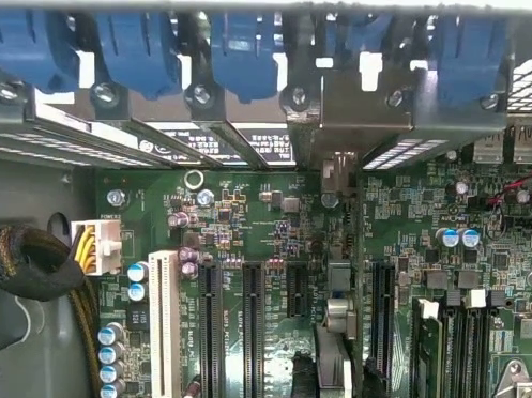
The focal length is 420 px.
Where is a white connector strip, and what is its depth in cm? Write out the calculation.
Location: (163, 270)
Opposite edges: (150, 340), (180, 339)
Apparent size = √((180 - 150)² + (340 - 339)²) = 30 px
Real size ≈ 1.3 cm
Depth = focal length × real size / apparent size = 420 × 1.3 / 30 = 18.2 cm
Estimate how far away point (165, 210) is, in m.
0.20
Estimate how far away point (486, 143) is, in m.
0.18
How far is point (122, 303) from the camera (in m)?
0.20
